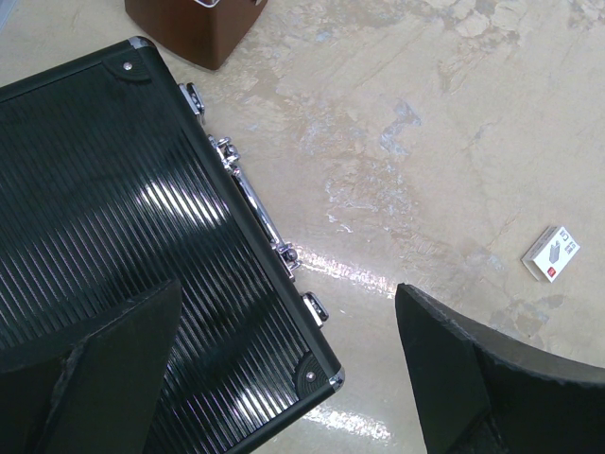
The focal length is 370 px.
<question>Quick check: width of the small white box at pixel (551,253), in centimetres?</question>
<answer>3.5</answer>
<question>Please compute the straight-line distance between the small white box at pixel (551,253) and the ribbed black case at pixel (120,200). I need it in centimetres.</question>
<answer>39.0</answer>
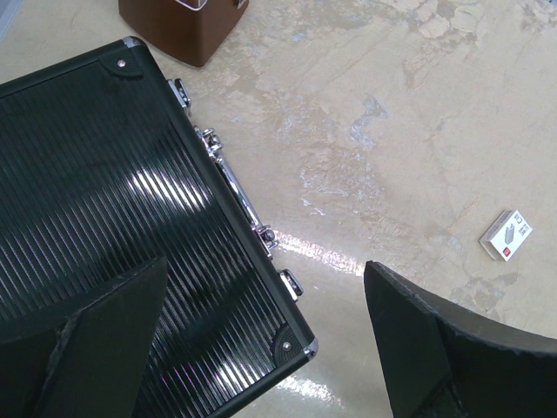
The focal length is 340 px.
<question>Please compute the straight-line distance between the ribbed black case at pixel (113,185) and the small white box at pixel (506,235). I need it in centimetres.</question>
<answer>39.0</answer>
